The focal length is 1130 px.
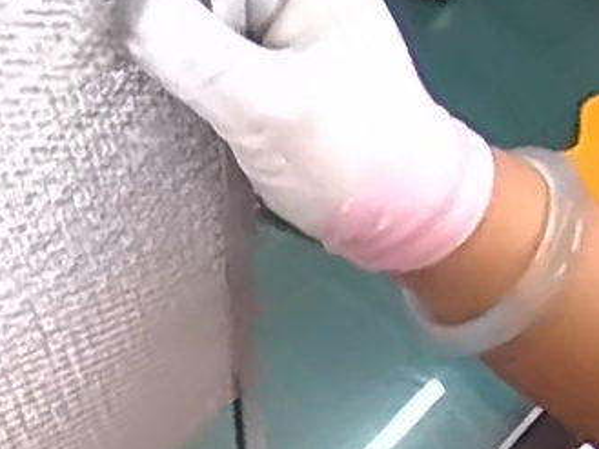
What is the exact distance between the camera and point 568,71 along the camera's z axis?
86.8cm

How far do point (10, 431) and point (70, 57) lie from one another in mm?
135

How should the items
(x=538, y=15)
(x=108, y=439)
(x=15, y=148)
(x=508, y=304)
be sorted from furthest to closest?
(x=538, y=15), (x=108, y=439), (x=508, y=304), (x=15, y=148)

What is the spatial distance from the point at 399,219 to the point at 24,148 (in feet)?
0.36

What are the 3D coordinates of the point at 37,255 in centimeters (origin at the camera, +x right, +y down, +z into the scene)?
(-7.3, 0.9, 31.4)

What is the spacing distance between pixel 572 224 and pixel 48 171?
167 millimetres

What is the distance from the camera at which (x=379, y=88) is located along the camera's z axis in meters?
0.33

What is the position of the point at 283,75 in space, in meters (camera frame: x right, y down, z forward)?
(-0.004, -0.041, 0.306)

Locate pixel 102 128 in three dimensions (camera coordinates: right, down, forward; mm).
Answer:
(-54, -26, 305)

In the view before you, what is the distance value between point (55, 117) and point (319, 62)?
0.246ft

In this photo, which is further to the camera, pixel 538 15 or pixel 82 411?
pixel 538 15

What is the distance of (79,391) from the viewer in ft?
1.22

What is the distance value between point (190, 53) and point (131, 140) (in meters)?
0.04

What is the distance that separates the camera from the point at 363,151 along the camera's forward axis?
32.2cm

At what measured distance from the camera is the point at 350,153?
319 millimetres

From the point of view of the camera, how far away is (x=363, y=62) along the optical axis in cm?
32.6

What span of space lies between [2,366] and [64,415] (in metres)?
0.05

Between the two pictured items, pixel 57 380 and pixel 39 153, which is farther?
pixel 57 380

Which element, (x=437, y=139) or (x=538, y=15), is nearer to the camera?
(x=437, y=139)

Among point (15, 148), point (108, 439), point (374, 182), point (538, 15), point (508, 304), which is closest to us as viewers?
point (15, 148)

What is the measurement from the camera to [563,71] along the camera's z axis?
0.87m

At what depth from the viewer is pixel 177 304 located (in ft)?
1.27

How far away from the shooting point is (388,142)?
0.33 metres
